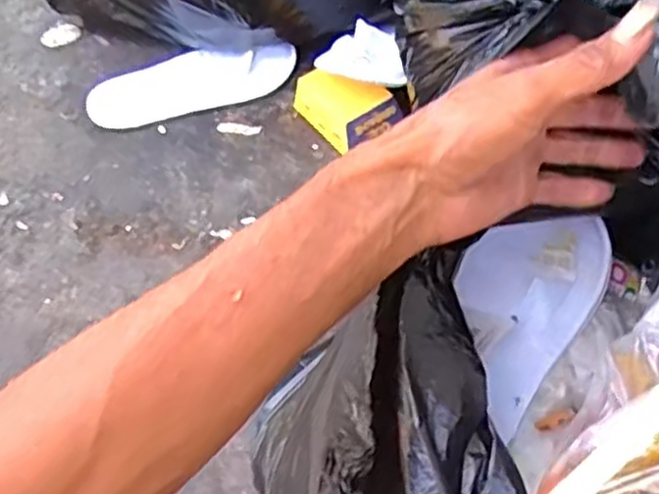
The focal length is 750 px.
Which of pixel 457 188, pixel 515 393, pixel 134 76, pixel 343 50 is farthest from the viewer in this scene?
pixel 134 76

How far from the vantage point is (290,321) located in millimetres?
316

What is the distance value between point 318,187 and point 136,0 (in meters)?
0.701

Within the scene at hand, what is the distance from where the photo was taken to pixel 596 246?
23.43 inches

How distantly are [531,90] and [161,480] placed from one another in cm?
21.8

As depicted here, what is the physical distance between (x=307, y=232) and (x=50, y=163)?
27.41 inches

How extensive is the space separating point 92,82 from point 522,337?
66.6 cm

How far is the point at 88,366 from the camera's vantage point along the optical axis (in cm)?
29.1

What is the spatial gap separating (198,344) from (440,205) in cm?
12.1

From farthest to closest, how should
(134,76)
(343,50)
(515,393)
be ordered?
1. (134,76)
2. (343,50)
3. (515,393)

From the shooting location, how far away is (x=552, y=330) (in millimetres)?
558

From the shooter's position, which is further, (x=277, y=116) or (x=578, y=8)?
(x=277, y=116)

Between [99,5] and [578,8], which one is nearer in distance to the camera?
[578,8]

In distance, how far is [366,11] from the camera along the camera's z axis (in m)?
0.916

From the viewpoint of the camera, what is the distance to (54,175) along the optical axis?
36.03 inches

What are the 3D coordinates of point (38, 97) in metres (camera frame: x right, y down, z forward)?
(-0.361, -0.187, 0.977)

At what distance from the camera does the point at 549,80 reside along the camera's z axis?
0.312m

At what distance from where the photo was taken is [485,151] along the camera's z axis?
31.7 centimetres

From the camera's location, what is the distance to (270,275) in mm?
310

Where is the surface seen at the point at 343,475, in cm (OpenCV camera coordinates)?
(0.8, 12.3, 40.5)

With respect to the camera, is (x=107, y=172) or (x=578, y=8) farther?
(x=107, y=172)

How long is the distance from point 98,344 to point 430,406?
0.166 metres

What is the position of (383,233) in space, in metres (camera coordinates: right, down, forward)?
(0.024, -0.006, 0.325)
